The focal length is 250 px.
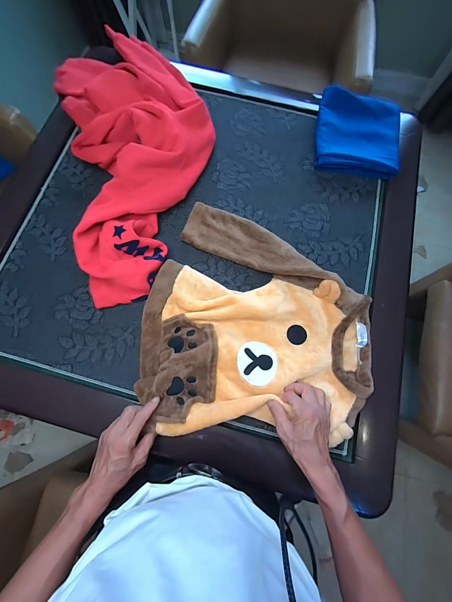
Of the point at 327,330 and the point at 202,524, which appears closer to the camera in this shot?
the point at 202,524

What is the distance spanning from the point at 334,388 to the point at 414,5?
1.831 metres

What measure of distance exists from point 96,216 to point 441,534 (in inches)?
65.85

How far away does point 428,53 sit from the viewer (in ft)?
4.086

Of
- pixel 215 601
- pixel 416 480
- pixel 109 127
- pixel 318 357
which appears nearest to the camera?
pixel 215 601

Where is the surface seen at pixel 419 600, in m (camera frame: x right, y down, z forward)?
(0.727, 1.127, 0.949)

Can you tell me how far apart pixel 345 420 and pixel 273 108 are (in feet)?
2.440

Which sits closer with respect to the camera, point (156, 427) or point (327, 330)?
point (156, 427)

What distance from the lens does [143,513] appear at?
0.903 ft

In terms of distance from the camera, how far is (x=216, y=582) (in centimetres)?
19.3

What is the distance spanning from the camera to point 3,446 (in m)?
1.038

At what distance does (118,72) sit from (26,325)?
1.810ft

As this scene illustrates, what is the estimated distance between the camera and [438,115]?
130.3cm

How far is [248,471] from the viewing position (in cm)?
51.0

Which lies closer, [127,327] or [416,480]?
[127,327]

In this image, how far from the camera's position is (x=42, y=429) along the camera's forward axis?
3.583ft

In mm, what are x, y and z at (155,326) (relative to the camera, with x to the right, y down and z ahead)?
(-139, 50, 494)

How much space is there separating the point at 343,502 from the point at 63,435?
123.1cm

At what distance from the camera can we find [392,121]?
0.589 meters

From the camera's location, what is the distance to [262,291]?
513 mm

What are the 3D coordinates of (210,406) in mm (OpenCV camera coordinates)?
(-27, 192, 458)

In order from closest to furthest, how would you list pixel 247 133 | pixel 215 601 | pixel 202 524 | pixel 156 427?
1. pixel 215 601
2. pixel 202 524
3. pixel 156 427
4. pixel 247 133

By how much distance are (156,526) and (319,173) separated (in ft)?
2.310
